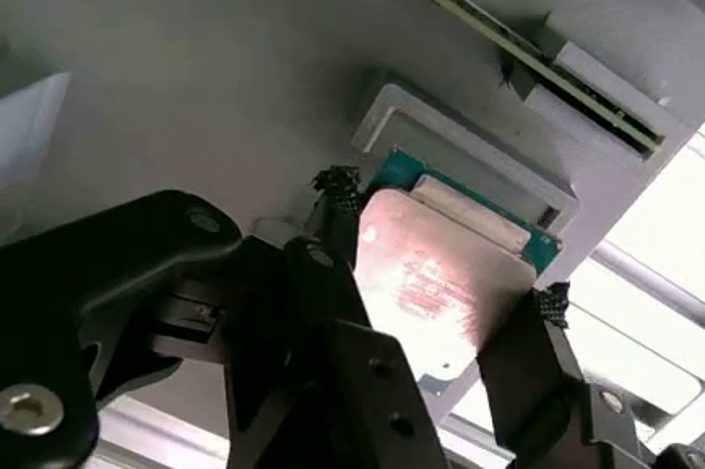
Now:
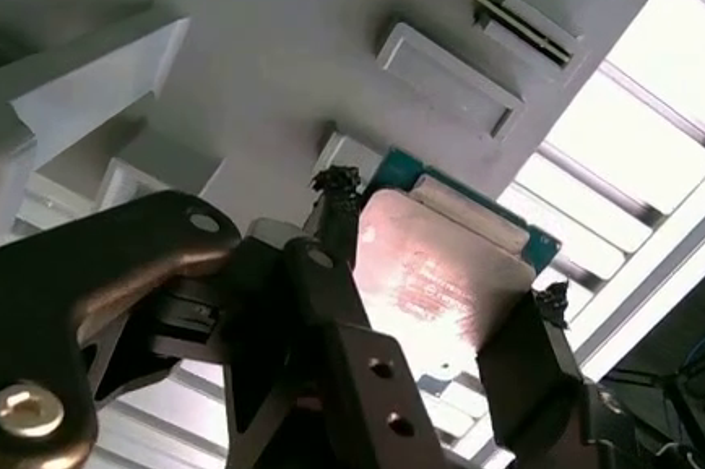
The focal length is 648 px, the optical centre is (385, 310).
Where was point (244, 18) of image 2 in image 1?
[150, 72]
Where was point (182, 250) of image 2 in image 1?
on the gripper
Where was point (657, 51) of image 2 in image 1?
out of view
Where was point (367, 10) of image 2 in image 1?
[338, 60]
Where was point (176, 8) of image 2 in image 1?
[44, 59]
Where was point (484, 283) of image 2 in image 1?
moved
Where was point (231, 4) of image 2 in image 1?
[129, 51]
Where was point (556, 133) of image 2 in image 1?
[618, 230]
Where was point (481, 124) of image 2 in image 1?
hidden
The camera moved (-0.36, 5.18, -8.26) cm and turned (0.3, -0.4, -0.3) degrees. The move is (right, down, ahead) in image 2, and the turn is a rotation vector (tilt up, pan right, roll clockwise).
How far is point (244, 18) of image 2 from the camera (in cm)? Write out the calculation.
Same point in image 1: (150, 72)
Lens distortion: small
Corrected for the turn = (150, 72) rotated by (-0.3, 0.4, 0.3) degrees = (157, 75)
Shift in x = 157 - 244 = -87 px
Pixels from centre = 157 - 385 = -228 px
Depth = (focal length × move right - pixels from centre × move ahead) / shift = (648 × (-0.36) - (-228) × (-8.26)) / (-87) = (-233.28 - 1883.28) / (-87) = -2116.56 / (-87) = 24.3 cm
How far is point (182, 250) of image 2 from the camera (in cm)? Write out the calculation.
Same point in image 1: it moves with the camera, so can't triangulate
Depth by eye ≈ 9.7 cm
